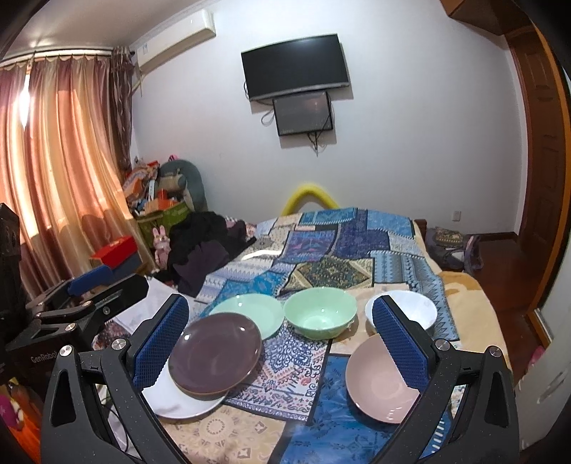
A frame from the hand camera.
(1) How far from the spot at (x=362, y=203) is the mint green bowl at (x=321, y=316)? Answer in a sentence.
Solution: The distance of the mint green bowl at (x=321, y=316) from the spot at (x=362, y=203) is about 134.7 centimetres.
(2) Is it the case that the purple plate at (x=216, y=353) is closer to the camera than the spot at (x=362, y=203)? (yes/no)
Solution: yes
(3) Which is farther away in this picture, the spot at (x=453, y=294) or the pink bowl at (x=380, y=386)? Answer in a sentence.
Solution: Of the spot at (x=453, y=294) and the pink bowl at (x=380, y=386), the camera is farther from the spot at (x=453, y=294).
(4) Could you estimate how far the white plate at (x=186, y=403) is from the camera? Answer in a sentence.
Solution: From the lens, the white plate at (x=186, y=403) is about 26.5 centimetres away.
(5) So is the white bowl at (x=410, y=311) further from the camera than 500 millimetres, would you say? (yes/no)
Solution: no
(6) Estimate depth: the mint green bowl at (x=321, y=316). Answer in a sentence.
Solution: Seen from the camera, the mint green bowl at (x=321, y=316) lies at a depth of 45.0 centimetres.
